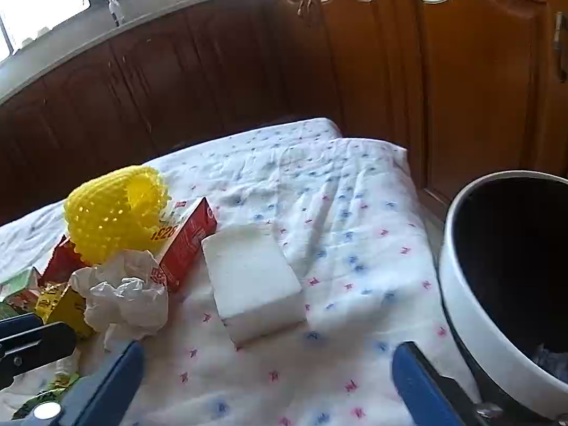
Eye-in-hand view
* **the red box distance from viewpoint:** 25.9 centimetres
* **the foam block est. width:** 4.8 centimetres
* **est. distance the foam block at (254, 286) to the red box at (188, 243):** 9.5 centimetres
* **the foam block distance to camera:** 18.6 centimetres
